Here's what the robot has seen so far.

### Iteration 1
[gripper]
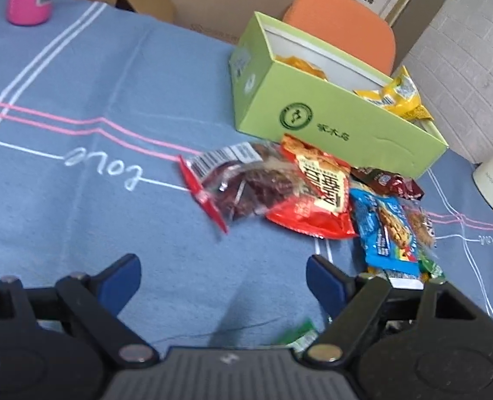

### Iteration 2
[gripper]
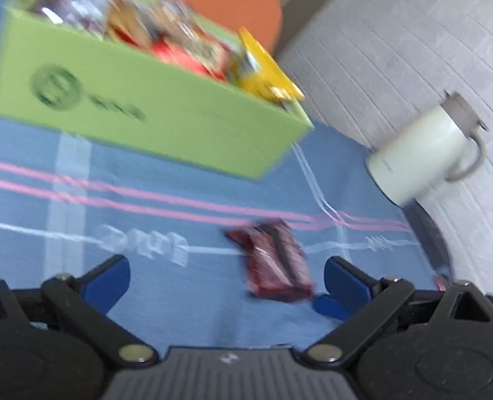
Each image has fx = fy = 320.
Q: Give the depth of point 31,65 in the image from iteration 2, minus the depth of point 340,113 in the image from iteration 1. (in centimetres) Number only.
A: -15.7
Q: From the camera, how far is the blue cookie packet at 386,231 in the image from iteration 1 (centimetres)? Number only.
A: 28.2
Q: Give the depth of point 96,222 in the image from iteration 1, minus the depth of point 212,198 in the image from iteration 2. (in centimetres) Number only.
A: -9.8
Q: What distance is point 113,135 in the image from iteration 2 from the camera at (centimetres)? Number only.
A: 25.1
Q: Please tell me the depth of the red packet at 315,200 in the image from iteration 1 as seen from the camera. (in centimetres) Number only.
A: 28.0
